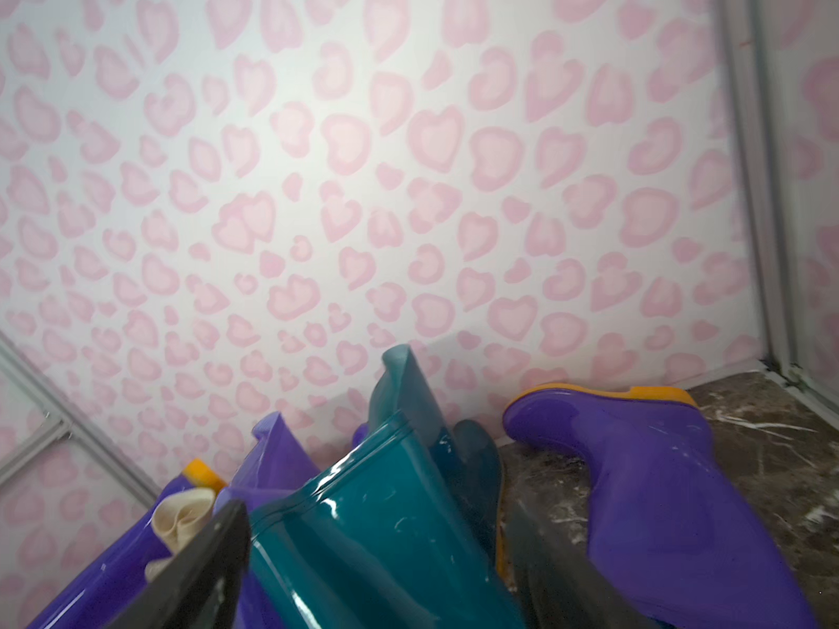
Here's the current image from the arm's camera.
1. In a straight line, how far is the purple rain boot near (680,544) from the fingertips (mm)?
roughly 391 mm
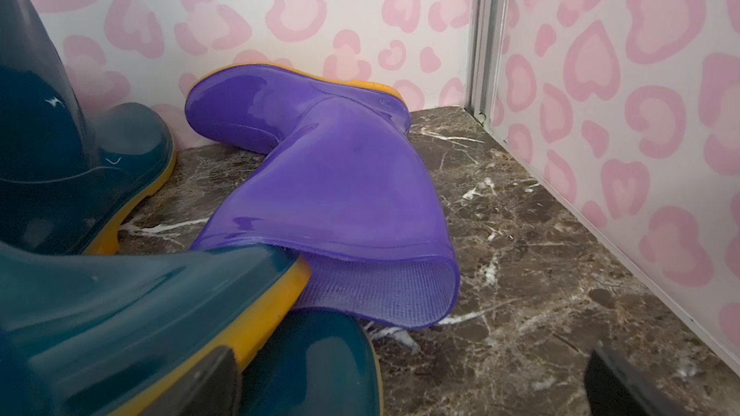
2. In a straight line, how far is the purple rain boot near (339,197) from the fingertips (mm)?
roughly 147 mm
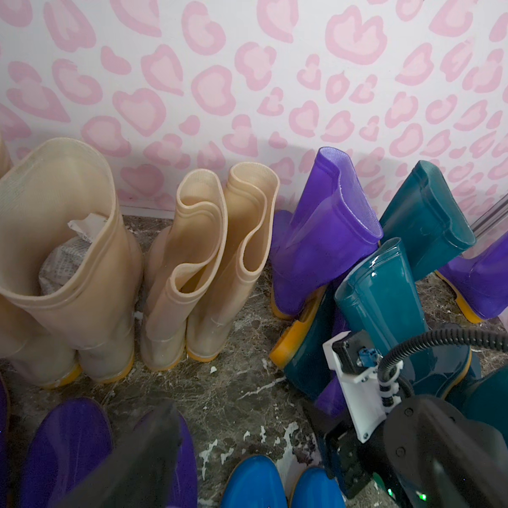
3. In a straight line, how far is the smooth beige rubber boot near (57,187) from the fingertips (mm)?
roughly 307 mm
